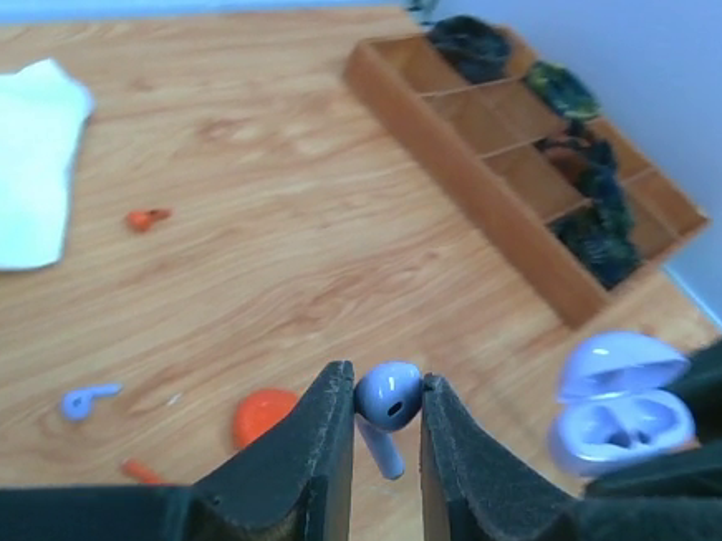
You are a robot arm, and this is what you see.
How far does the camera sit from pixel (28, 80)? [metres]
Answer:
About 0.490 m from the camera.
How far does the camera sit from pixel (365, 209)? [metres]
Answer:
About 0.563 m from the camera.
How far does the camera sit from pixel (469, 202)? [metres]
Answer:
About 0.607 m from the camera.
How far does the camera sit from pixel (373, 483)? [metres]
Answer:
About 0.401 m from the camera.
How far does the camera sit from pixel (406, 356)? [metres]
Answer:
About 0.476 m from the camera.
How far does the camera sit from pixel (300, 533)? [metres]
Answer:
About 0.065 m from the camera.
